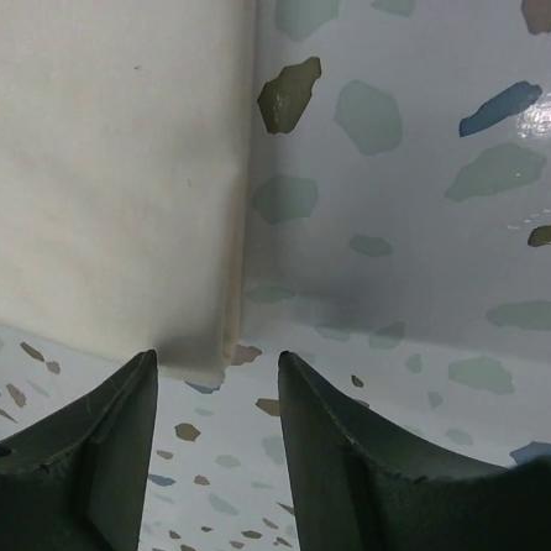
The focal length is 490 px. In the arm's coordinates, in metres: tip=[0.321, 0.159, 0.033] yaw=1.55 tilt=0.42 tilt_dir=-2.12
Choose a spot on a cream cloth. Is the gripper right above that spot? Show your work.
Cream cloth: pixel (31, 163)
Going straight down, the gripper lands at: (216, 362)
Error right in the picture ≈ -0.059 m
Error up in the picture ≈ 0.053 m
Picture right, in the arm's axes = (cos(yaw), sin(yaw)) = (cos(1.55), sin(1.55)) = (0.021, 1.000)
Picture up, in the arm's axes = (-sin(yaw), cos(yaw)) = (-1.000, 0.021)
Move = error right * picture right + error up * picture up = -0.059 * (0.021, 1.000) + 0.053 * (-1.000, 0.021) = (-0.054, -0.058) m
New position = tip + move = (0.321, 0.159) + (-0.054, -0.058) = (0.267, 0.101) m
Distance to move = sqrt((-0.054)^2 + (-0.058)^2) = 0.079 m
Lined up (within 0.02 m)? 0.079 >= 0.02, so no
